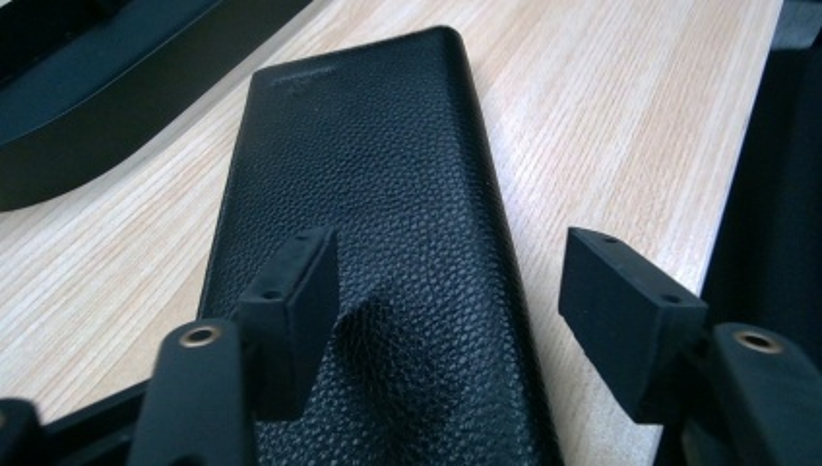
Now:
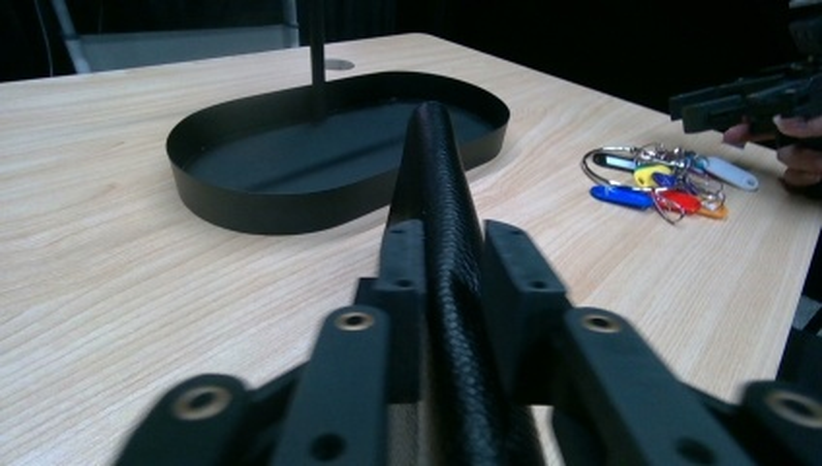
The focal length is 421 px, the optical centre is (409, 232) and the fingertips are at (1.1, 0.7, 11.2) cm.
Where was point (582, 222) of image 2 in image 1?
[463, 14]
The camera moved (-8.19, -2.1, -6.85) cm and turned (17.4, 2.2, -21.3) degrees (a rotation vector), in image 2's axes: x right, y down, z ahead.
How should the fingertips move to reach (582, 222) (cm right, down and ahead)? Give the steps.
Match in image 1: (463, 14)
Lens distortion: small
Without the rotation = (463, 14) rotated by (-17.4, -2.2, 21.3) degrees = (489, 183)
Parallax in x = 489 - 582 = -93 px
Pixels from centre = 489 - 409 = 80 px
Depth = (focal length * move right - pixels from centre * move ahead) / parallax = (421 * (-8.19) - 80 * (-6.85)) / (-93) = (-3447.99 - (-548)) / (-93) = -2899.99 / (-93) = 31.2 cm
Right of the camera = (x - centre x) * depth / focal length = (582 - 409) * 31.2 / 421 = 12.8 cm
Down from the camera = (y - centre y) * depth / focal length = (222 - 232) * 31.2 / 421 = -0.7 cm
From the fingertips = (right, down, depth) - fingertips = (12.8, -0.7, 31.2) - (1.1, 0.7, 11.2) = (11.7, -1.4, 20.0) cm
Between the fingers? no
